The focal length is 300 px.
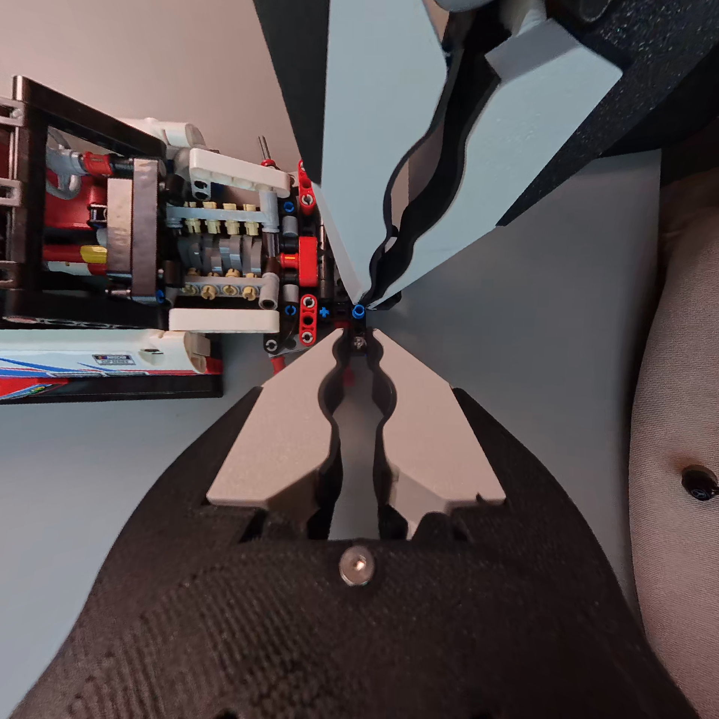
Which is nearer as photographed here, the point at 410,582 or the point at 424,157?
the point at 410,582

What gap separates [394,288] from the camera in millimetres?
119

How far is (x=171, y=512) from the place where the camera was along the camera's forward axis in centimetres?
6.1

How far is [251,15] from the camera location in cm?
16.9

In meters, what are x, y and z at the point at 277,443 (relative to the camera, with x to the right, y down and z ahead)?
(-0.021, 0.021, 0.077)

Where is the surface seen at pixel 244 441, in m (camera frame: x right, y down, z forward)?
(-0.029, 0.021, 0.077)

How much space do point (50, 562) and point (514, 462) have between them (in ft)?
0.671

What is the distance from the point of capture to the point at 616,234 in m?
0.194

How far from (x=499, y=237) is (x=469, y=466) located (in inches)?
6.33

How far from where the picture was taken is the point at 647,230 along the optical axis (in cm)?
19.8

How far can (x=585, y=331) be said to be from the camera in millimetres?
187

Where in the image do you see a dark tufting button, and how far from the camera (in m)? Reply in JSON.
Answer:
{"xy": [700, 484], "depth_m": 0.153}

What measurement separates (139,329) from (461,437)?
11.7cm

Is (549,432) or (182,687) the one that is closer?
(182,687)

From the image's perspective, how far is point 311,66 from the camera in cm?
6.0

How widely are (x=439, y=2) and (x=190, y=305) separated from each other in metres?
0.126

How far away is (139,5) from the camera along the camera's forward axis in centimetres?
16.0

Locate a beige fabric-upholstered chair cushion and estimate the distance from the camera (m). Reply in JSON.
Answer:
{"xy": [677, 349], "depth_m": 0.172}

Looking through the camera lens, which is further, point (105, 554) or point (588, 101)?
point (105, 554)
